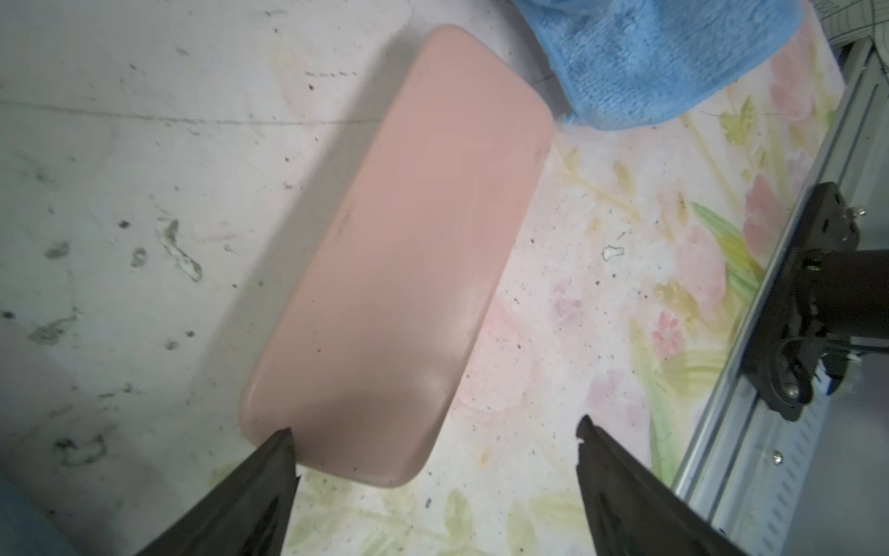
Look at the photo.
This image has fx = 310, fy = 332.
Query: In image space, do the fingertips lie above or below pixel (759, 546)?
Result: The fingertips appear above pixel (759, 546) in the image.
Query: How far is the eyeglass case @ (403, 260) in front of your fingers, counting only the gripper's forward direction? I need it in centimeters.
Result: Approx. 3.9 cm.
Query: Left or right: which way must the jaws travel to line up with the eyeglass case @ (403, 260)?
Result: Should be left.
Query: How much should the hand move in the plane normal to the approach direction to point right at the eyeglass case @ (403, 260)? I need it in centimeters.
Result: Move the gripper 1.3 cm to the left and 4.1 cm up.
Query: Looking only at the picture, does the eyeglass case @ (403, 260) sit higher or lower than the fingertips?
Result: In the picture, the eyeglass case @ (403, 260) appears higher than the fingertips.
